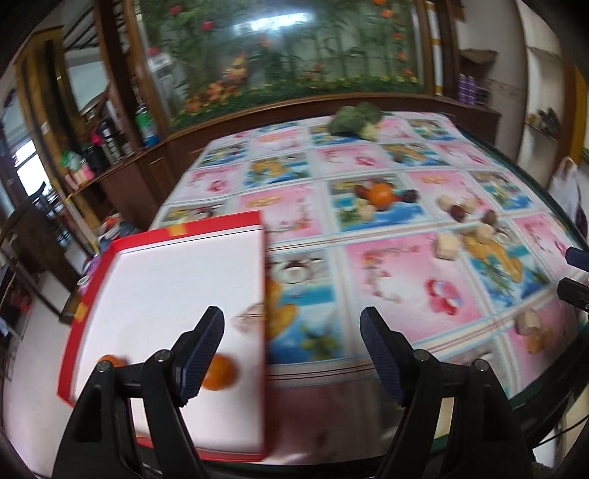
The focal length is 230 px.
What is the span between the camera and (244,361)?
0.168 m

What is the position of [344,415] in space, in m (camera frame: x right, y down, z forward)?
(0.037, 0.119, 0.129)

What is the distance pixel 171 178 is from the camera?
4.286ft

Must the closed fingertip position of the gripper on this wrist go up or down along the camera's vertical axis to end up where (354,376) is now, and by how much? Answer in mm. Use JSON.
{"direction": "down", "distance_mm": 62}

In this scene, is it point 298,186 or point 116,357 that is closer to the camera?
point 116,357

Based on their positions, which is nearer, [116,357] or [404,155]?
[116,357]

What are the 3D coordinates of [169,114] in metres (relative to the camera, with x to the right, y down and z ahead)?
(-0.774, -0.856, 1.098)

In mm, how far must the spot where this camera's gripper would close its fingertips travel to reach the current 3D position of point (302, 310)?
73

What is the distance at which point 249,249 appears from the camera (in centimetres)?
26.0

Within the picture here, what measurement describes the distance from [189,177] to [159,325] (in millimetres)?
361

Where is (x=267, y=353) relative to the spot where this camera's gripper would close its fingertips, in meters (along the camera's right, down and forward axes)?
(-0.020, 0.052, 0.044)

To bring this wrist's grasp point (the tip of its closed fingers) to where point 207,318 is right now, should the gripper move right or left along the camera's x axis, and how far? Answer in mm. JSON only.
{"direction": "left", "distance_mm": 38}

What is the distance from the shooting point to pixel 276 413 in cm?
13.7

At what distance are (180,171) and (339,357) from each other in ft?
5.036

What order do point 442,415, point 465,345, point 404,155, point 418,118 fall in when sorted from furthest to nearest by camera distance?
point 418,118 → point 404,155 → point 465,345 → point 442,415

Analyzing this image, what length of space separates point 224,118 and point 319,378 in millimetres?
1335

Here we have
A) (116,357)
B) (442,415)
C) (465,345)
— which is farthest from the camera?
(116,357)

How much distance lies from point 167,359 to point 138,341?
173 millimetres

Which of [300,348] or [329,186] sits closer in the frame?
[300,348]

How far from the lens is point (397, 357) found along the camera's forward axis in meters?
0.070

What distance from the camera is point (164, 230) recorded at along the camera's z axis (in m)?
0.275

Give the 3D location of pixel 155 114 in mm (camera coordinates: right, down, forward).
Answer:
(-835, -824, 1016)

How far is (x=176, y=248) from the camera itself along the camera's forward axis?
27.8 centimetres

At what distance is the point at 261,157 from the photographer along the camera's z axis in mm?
469

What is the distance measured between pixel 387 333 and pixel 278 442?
0.397 feet

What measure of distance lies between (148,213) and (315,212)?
1.493 m

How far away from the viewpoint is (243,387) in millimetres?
153
